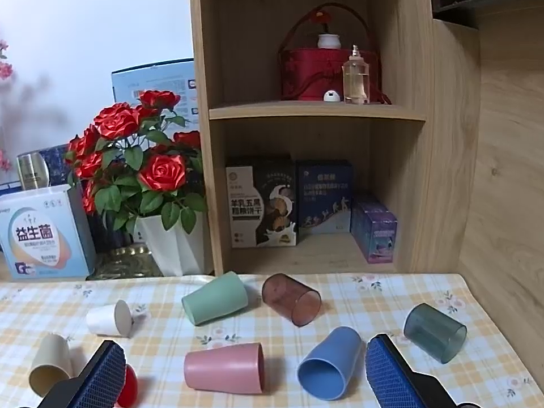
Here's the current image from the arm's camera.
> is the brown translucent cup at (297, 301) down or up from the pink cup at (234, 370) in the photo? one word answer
up
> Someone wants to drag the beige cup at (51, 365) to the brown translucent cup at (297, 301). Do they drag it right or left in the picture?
right
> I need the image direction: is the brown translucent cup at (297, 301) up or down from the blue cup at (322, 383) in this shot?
up
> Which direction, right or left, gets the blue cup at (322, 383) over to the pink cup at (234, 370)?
left
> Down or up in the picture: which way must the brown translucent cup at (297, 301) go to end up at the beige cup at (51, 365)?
down
